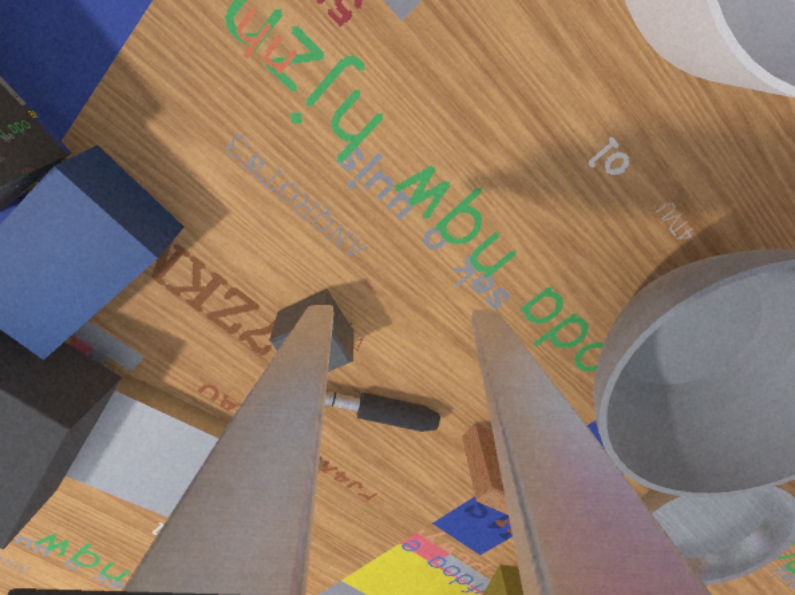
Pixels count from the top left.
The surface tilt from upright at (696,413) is 35 degrees.
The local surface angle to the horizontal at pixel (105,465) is 0 degrees.
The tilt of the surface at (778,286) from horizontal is 53 degrees.
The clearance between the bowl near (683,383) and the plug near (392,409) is 2.7 inches.
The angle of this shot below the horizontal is 60 degrees.
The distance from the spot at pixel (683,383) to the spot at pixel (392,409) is 5.2 inches.
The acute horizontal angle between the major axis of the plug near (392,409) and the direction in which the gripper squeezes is 14 degrees.
